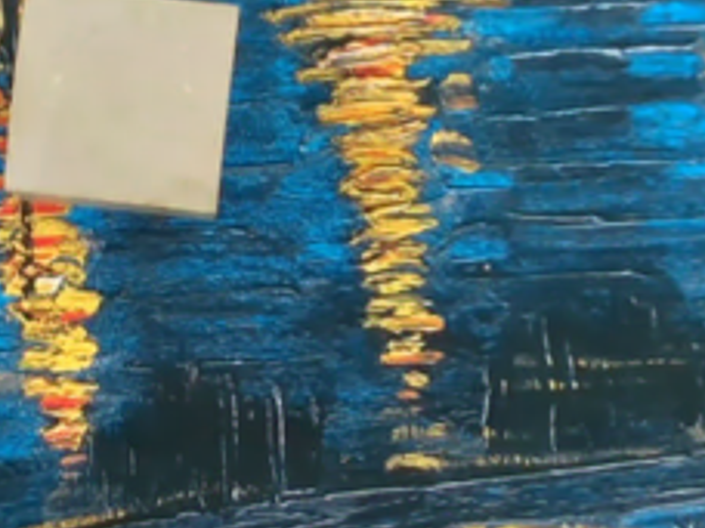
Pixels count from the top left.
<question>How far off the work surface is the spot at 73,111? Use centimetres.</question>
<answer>It's 5.8 centimeters up.</answer>
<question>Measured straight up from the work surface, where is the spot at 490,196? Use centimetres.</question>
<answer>Its height is 0.0 centimeters.</answer>
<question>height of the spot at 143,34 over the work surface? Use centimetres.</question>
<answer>Its height is 5.8 centimeters.</answer>
